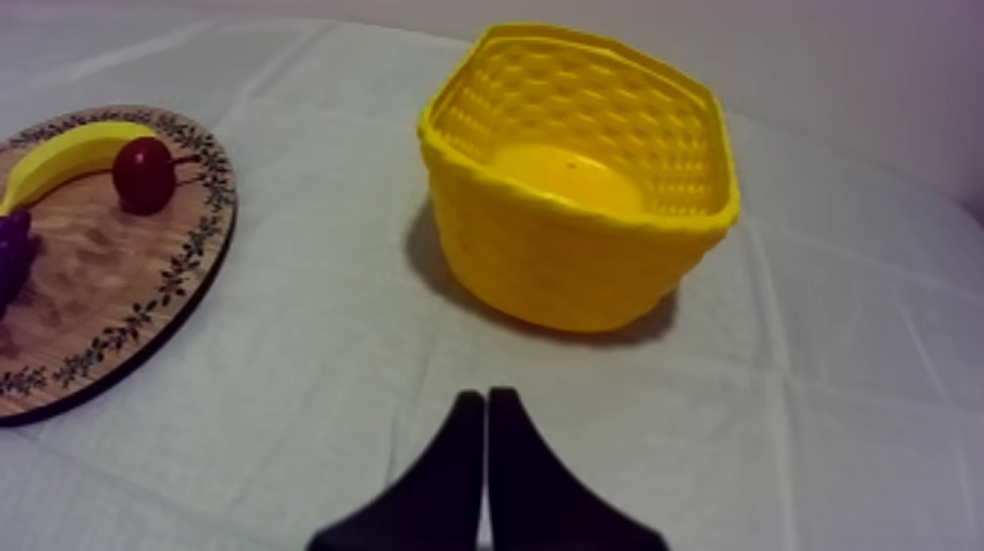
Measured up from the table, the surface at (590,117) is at 0.041 m.
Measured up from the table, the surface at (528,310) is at 0.020 m.
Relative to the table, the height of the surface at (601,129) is 0.035 m.
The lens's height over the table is 0.262 m.
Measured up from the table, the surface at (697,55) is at 0.049 m.
